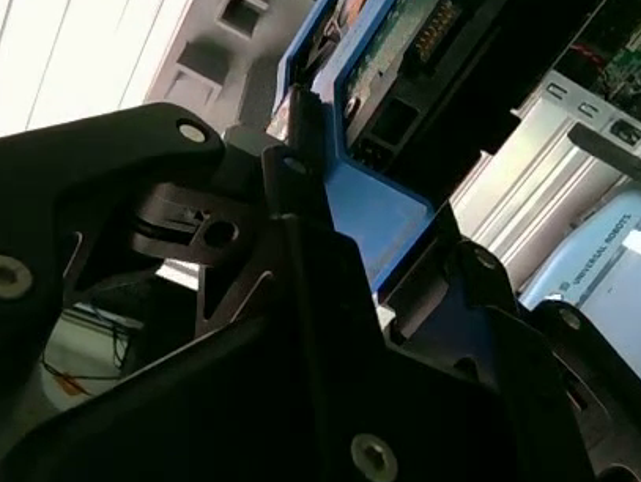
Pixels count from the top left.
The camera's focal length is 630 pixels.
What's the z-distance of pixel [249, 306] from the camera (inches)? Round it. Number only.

4

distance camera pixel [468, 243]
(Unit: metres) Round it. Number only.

0.14

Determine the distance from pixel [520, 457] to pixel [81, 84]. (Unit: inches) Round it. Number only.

19

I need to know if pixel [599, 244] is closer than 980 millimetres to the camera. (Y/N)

Y

